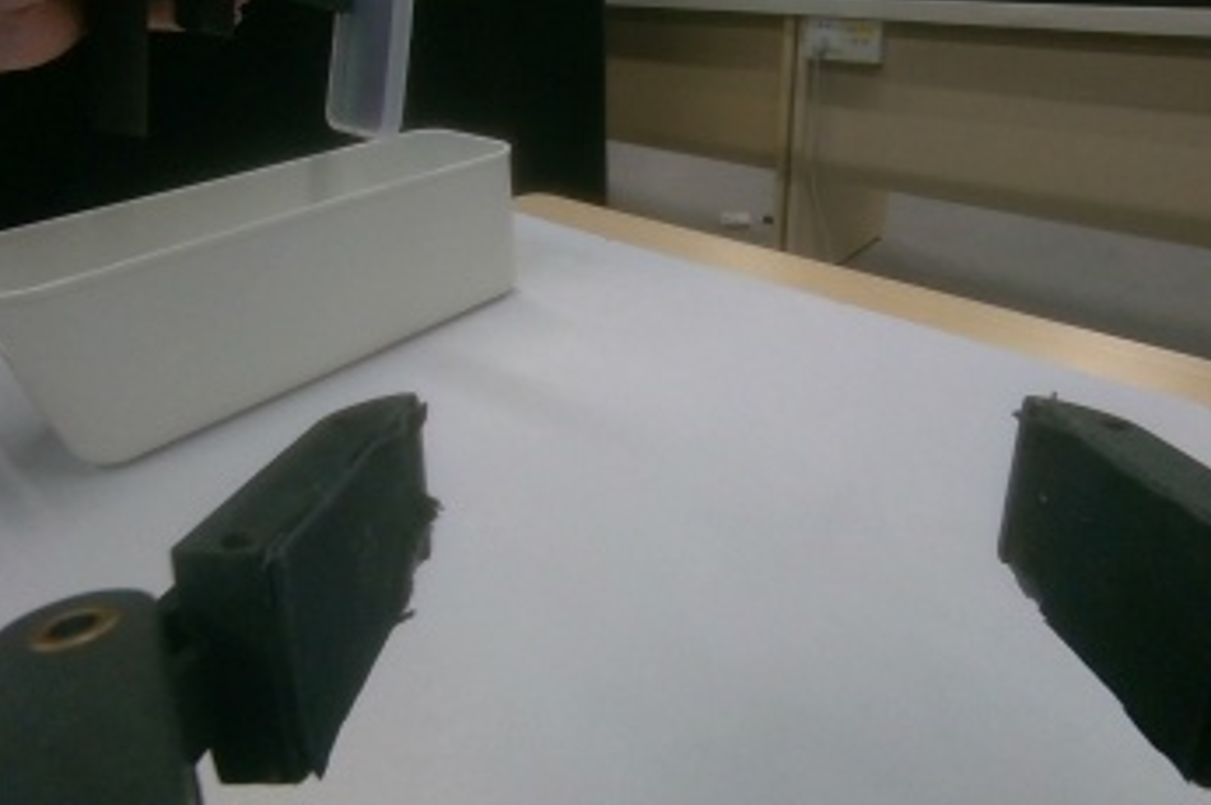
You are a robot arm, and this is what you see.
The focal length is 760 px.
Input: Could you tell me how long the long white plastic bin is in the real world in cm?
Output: 25.4cm.
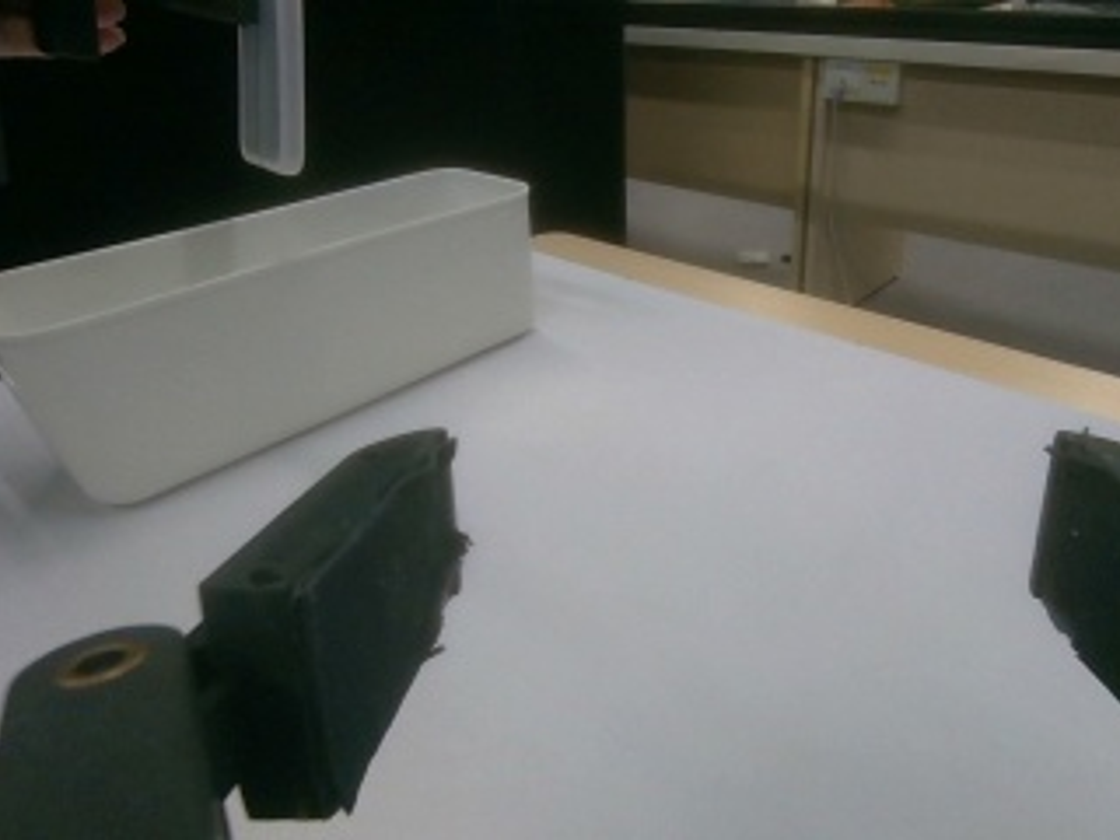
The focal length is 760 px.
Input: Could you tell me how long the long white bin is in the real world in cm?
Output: 25.8cm.
